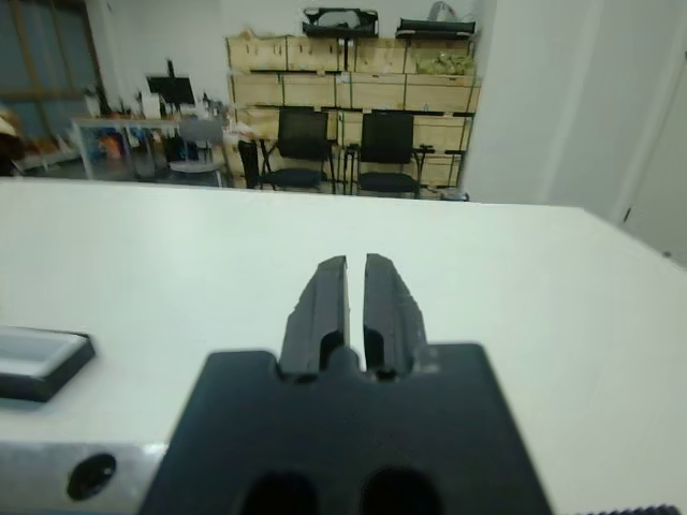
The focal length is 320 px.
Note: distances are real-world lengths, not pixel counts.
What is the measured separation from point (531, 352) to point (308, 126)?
292.5 centimetres

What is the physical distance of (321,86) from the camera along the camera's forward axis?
3.18 metres

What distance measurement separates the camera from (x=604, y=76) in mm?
2036

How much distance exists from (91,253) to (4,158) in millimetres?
1908

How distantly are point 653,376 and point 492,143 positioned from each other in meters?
2.82

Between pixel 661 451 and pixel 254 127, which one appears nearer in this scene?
pixel 661 451

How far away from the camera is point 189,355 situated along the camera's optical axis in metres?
0.25

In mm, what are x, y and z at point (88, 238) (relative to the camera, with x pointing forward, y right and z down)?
(447, -376, -52)

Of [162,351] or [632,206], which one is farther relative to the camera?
[632,206]

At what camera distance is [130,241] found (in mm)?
441

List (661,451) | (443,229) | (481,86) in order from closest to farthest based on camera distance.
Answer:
(661,451), (443,229), (481,86)

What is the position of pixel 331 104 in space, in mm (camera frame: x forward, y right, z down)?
(3210, -236, -1723)

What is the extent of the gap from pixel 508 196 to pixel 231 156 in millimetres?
2539

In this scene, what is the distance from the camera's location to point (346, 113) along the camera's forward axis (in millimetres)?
3184

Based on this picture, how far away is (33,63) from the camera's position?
3.56 m

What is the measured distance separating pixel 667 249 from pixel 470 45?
229.1 cm

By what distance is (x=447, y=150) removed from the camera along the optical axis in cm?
300.4

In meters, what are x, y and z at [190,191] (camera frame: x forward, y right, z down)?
(0.671, -0.345, -0.177)

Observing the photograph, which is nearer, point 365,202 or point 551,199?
point 365,202

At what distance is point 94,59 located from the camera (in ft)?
13.67

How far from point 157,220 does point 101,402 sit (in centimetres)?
38.8

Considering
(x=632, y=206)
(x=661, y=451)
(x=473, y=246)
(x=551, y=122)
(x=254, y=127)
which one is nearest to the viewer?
(x=661, y=451)

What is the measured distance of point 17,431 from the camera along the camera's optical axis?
182 mm
